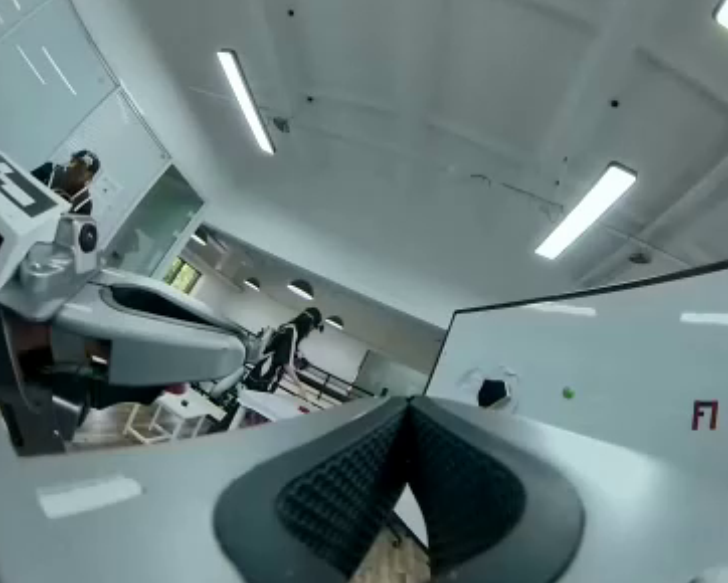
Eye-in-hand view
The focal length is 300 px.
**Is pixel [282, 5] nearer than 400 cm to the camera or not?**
yes

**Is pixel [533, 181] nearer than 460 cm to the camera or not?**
yes

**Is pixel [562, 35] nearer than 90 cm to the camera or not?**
no

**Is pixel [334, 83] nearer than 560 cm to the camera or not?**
yes

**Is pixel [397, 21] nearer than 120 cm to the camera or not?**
no

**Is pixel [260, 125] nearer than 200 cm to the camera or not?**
no

